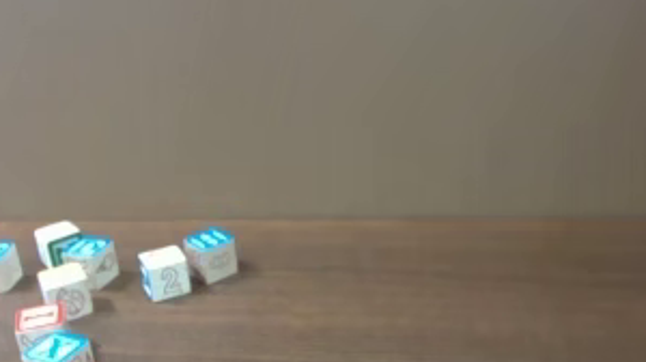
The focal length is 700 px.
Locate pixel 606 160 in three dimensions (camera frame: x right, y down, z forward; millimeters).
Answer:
(243, -17, 609)

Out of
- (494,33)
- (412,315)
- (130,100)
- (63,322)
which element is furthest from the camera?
(130,100)

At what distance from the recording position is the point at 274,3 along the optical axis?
23.05 inches

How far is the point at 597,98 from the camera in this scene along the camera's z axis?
0.590 metres

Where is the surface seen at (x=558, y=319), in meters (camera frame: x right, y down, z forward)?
(0.158, 0.094, 0.467)

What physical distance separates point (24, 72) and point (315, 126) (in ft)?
0.869

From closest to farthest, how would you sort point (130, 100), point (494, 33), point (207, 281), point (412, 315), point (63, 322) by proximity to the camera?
1. point (63, 322)
2. point (412, 315)
3. point (207, 281)
4. point (494, 33)
5. point (130, 100)

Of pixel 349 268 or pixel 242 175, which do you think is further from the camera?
pixel 242 175

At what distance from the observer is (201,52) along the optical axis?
60.6cm

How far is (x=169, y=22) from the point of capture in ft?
1.966

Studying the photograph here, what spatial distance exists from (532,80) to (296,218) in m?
0.239

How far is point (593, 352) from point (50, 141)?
497 mm

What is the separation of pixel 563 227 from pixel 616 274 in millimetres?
89

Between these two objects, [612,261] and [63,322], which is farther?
[612,261]

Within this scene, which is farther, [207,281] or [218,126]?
[218,126]

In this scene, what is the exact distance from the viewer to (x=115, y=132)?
2.104 feet

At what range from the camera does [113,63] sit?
2.024 ft

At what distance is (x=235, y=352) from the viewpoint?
17.57 inches

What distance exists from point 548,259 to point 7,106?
49.3 centimetres

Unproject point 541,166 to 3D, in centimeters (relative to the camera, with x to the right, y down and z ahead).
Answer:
(19.0, -1.1, 61.7)

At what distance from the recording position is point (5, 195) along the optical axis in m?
0.677

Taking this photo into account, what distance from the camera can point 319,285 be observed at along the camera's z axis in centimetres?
52.7

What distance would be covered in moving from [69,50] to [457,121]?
343 mm
